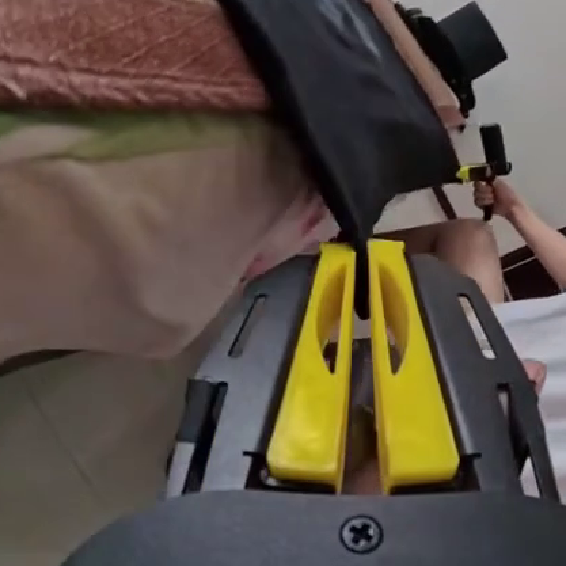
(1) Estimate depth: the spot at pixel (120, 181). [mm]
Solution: Close to 126 mm.
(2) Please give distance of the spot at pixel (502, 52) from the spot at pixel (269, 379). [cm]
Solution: Approximately 347.7 cm.
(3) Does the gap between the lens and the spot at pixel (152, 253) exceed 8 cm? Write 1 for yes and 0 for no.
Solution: 1
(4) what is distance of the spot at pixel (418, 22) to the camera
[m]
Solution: Somewhere near 1.190 m.
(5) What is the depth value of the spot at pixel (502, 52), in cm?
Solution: Around 239.4 cm.
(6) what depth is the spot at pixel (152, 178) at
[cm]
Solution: Looks like 14.2 cm.
